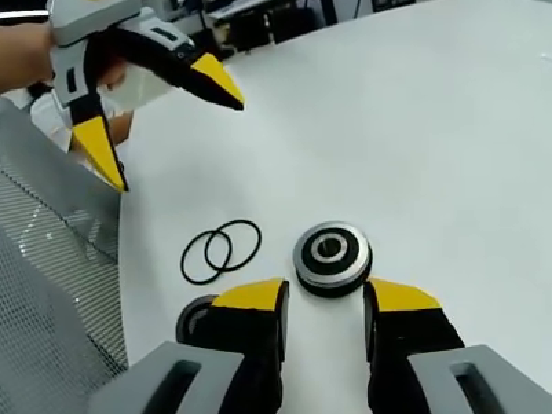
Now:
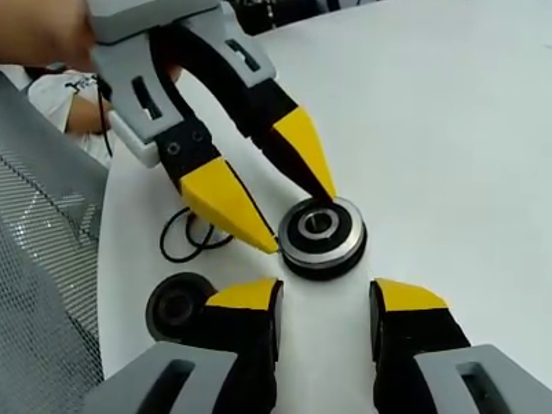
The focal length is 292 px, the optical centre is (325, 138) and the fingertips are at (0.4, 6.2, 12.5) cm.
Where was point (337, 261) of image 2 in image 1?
[346, 281]
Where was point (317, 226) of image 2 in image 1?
[328, 250]
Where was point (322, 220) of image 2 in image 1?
[333, 245]
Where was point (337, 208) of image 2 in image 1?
[345, 233]
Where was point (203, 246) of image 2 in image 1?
[222, 269]
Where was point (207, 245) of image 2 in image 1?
[226, 268]
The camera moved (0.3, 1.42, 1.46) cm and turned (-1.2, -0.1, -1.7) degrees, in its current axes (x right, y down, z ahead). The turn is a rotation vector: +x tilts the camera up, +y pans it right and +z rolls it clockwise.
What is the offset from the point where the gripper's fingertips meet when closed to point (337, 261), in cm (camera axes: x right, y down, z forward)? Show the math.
Match in image 1: (346, 281)
Lens distortion: too large to triangulate
Depth ≈ 11.8 cm
Right of the camera ≈ 0.5 cm
Down from the camera ≈ 5.3 cm
From the fingertips = (right, down, depth) - fingertips = (0.5, 5.3, 11.8) - (0.4, 6.2, 12.5) = (0.1, -0.9, -0.7) cm
Is that point where the fingertips would close? yes
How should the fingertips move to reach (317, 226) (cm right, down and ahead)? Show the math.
Match in image 1: (328, 250)
Lens distortion: too large to triangulate
Depth ≈ 13.2 cm
Right of the camera = (x - centre x) * depth / focal length = (317 - 325) * 13.2 / 292 = -0.4 cm
Down from the camera = (y - centre y) * depth / focal length = (226 - 138) * 13.2 / 292 = 4.0 cm
From the fingertips = (right, down, depth) - fingertips = (-0.4, 4.0, 13.2) - (0.4, 6.2, 12.5) = (-0.8, -2.2, 0.7) cm
Is that point where the fingertips would close? no
